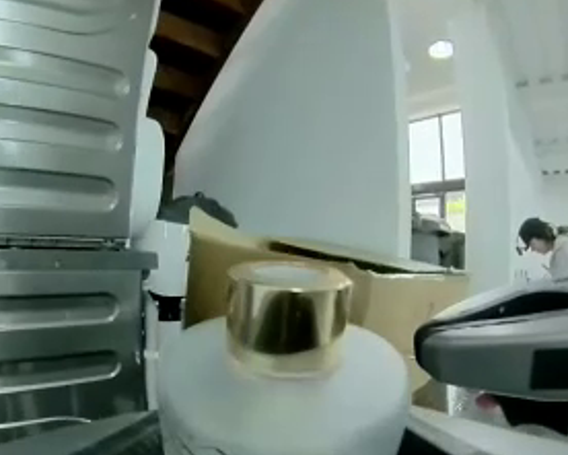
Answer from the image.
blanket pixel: can't see any blanket
